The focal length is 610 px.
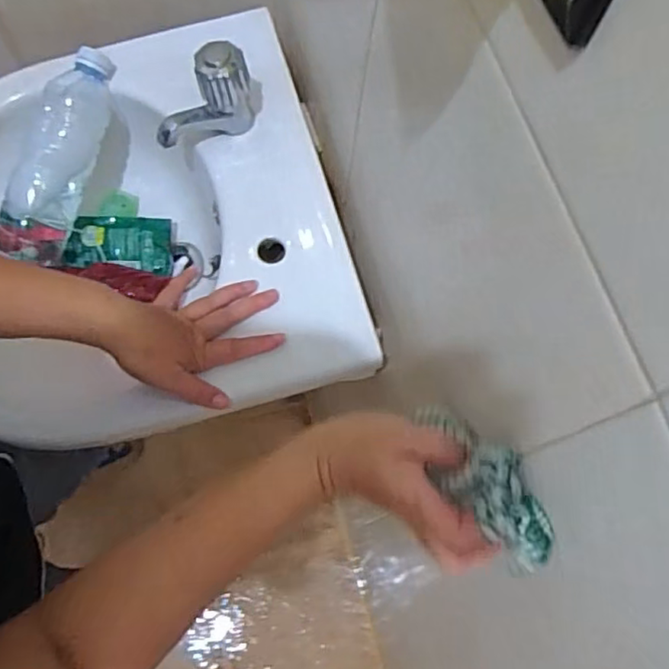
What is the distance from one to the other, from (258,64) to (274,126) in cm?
7.2

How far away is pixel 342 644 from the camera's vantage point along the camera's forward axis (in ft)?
3.961

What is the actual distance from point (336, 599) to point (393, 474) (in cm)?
95.3

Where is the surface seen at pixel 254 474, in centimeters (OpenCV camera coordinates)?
(-5.2, 9.2, 40.3)

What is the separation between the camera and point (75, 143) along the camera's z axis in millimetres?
613

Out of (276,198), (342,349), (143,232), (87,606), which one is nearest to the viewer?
(87,606)

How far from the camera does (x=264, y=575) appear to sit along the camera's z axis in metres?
1.265

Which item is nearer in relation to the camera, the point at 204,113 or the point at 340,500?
the point at 204,113

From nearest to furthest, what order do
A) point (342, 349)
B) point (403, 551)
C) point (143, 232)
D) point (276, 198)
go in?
1. point (342, 349)
2. point (276, 198)
3. point (143, 232)
4. point (403, 551)

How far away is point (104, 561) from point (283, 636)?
948 millimetres

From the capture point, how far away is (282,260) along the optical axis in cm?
56.9

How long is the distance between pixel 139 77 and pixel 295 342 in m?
0.342

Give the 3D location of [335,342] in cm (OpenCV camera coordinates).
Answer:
(0.1, 0.7, 53.8)

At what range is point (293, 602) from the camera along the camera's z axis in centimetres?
122.9

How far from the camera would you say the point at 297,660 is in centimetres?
119.1

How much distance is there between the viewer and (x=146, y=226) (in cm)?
68.6

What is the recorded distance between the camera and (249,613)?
4.037ft

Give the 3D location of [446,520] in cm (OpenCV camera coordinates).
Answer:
(6.6, 10.9, 35.9)

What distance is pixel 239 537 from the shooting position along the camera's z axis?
38.5cm

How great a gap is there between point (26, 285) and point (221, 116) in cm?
25.7

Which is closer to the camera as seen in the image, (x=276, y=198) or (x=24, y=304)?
(x=24, y=304)

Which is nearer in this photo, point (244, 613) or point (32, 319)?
point (32, 319)

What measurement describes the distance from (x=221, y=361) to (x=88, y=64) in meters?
0.343
